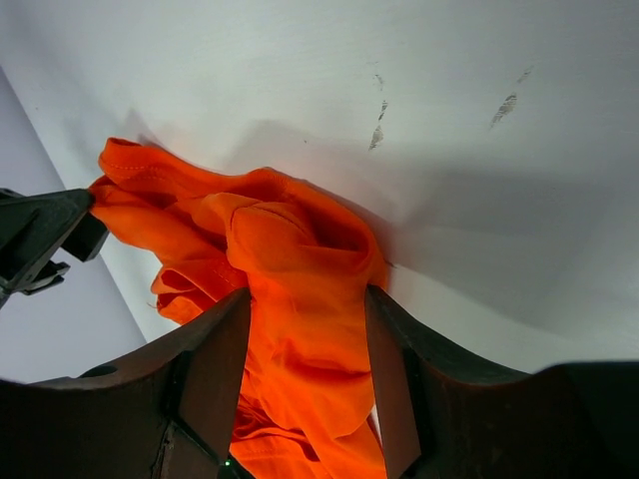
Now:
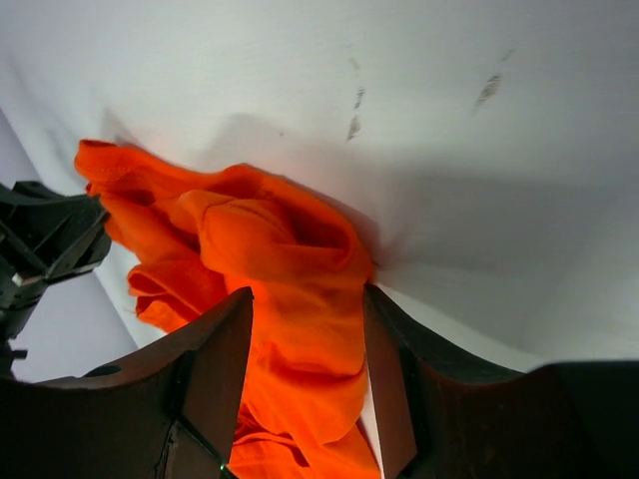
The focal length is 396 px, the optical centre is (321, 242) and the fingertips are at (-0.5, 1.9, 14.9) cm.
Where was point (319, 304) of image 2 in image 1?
[335, 303]
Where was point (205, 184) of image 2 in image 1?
[228, 186]
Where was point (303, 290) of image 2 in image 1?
[320, 290]
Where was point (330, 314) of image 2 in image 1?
[346, 313]
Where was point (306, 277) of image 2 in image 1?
[324, 278]
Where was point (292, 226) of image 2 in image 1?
[313, 228]
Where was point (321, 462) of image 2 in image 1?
[332, 456]
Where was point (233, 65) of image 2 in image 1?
[260, 75]
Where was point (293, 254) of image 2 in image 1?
[314, 256]
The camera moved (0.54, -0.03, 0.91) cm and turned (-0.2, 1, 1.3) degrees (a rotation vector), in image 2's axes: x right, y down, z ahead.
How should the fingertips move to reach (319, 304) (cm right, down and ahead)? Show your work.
In image 1: (335, 303)
Lens distortion: small, but there's too little parallax to triangulate reliably
Depth by eye ≈ 15.2 cm
Right of the camera = (x - centre x) · depth / focal length = (319 - 321) · 15.2 / 396 = -0.1 cm
Down from the camera = (y - centre y) · depth / focal length = (304 - 242) · 15.2 / 396 = 2.4 cm
From the fingertips = (right, down, depth) - fingertips = (-0.1, 2.4, 15.2) - (-0.5, 1.9, 14.9) = (0.4, 0.5, 0.3) cm
Would the fingertips close on that exact spot? yes
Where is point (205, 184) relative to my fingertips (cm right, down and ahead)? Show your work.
In image 1: (228, 186)
Lens distortion: small
With the camera's turn undone = (228, 186) rotated by (0.2, -1, -1.3) degrees = (219, 187)
Shift in x = 219 - 205 = 14 px
Pixels from centre = 219 - 321 = -102 px
Depth = (focal length · move right - pixels from centre · move ahead) / shift = (396 · 0.54 - (-102) · 0.91) / 14 = (213.84 - (-92.82)) / 14 = 306.66 / 14 = 21.9 cm
Right of the camera = (x - centre x) · depth / focal length = (205 - 321) · 21.9 / 396 = -6.4 cm
Down from the camera = (y - centre y) · depth / focal length = (184 - 242) · 21.9 / 396 = -3.2 cm
From the fingertips = (right, down, depth) - fingertips = (-6.4, -3.2, 21.9) - (-0.5, 1.9, 14.9) = (-5.9, -5.1, 7.0) cm
Would the fingertips close on that exact spot? no
